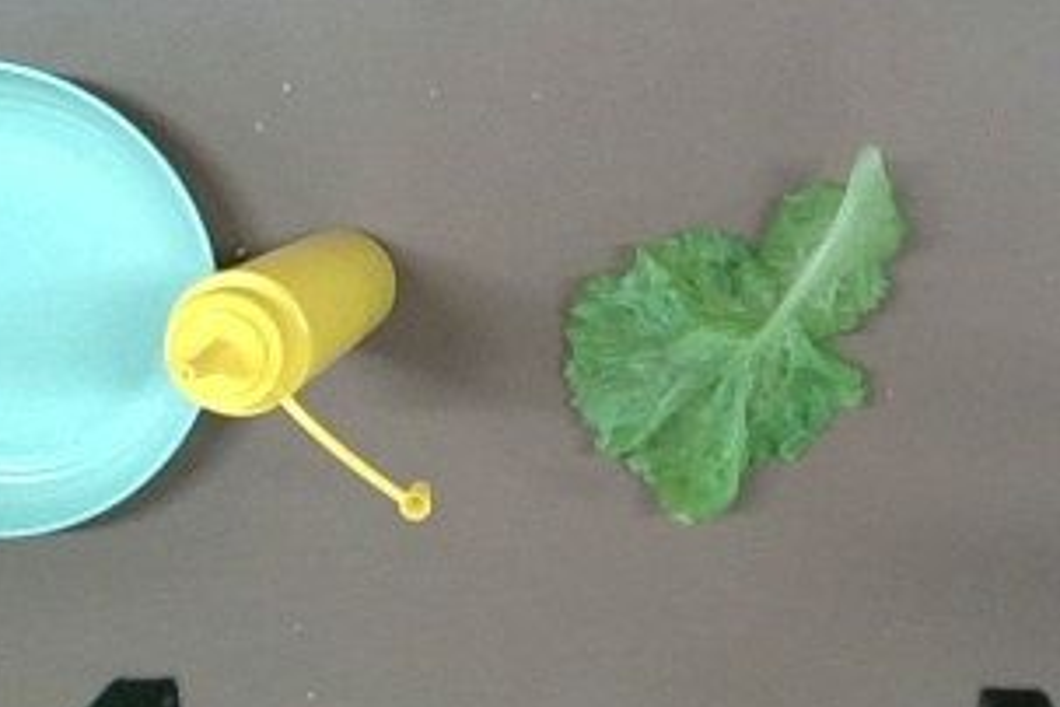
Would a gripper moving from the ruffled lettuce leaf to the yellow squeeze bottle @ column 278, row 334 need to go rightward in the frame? no
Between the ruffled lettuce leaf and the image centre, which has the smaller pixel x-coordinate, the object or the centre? the centre
